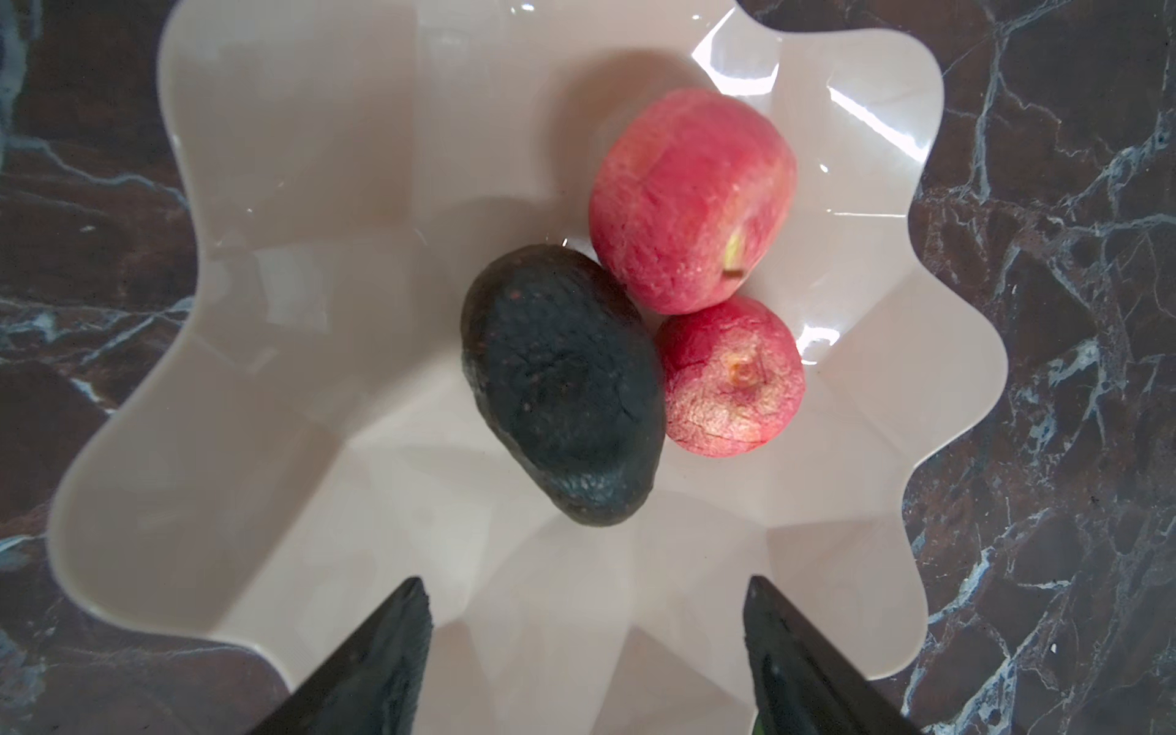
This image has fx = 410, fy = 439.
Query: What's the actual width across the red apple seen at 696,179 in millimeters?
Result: 51
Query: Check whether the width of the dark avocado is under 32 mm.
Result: no
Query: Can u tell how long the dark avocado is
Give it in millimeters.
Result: 81
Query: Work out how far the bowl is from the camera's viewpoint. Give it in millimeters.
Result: 107
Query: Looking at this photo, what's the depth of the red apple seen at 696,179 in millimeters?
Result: 105
